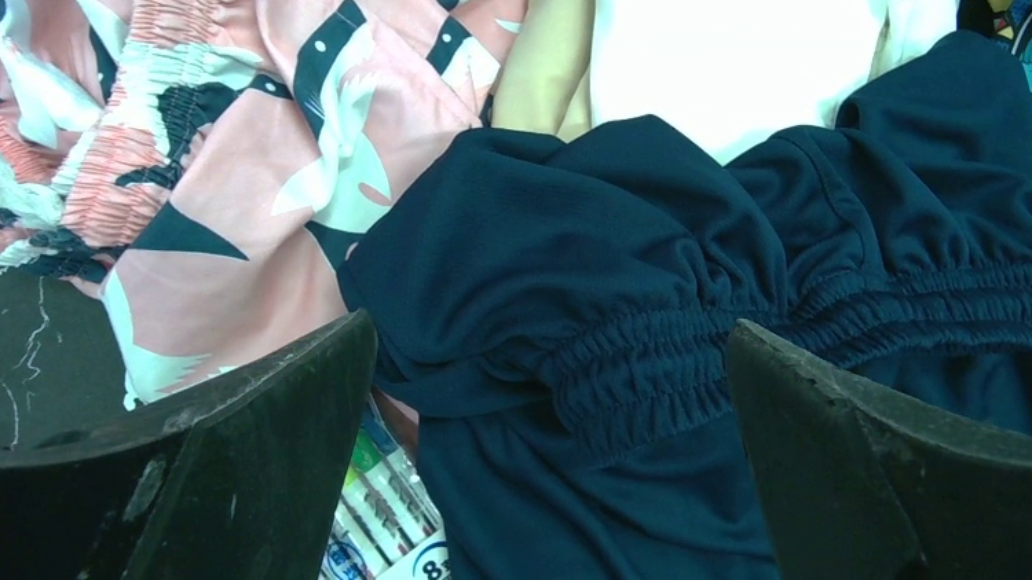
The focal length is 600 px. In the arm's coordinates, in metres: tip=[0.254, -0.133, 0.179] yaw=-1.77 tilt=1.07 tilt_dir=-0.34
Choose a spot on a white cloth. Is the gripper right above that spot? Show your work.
White cloth: at (746, 10)
Going straight down, the gripper lands at: (502, 336)
Offset right in the image ~ 0.124 m
Offset up in the image ~ 0.165 m
Image right, in the arm's axes = (cos(yaw), sin(yaw)) = (cos(-1.77), sin(-1.77)) = (-0.198, -0.980)
Image up, in the arm's axes = (-sin(yaw), cos(yaw)) = (0.980, -0.198)
Move = offset right * image right + offset up * image up = 0.124 * (-0.198, -0.980) + 0.165 * (0.980, -0.198) = (0.137, -0.154) m
Target = tip + move = (0.254, -0.133) + (0.137, -0.154) = (0.391, -0.287) m
Length of the move = sqrt(0.137**2 + (-0.154)**2) = 0.206 m
Lined up (within 0.02 m)? 0.206 >= 0.02, so no
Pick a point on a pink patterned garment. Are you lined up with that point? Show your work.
Pink patterned garment: at (238, 68)
Going straight down, the gripper lands at: (502, 336)
Offset right in the image ~ -0.106 m
Offset up in the image ~ 0.110 m
Image right, in the arm's axes = (cos(yaw), sin(yaw)) = (cos(-1.77), sin(-1.77)) = (-0.198, -0.980)
Image up, in the arm's axes = (-sin(yaw), cos(yaw)) = (0.980, -0.198)
Move = offset right * image right + offset up * image up = -0.106 * (-0.198, -0.980) + 0.110 * (0.980, -0.198) = (0.129, 0.082) m
Target = tip + move = (0.254, -0.133) + (0.129, 0.082) = (0.383, -0.051) m
Length of the move = sqrt(0.129**2 + 0.082**2) = 0.153 m
Lined up (within 0.02 m)? 0.153 >= 0.02, so no
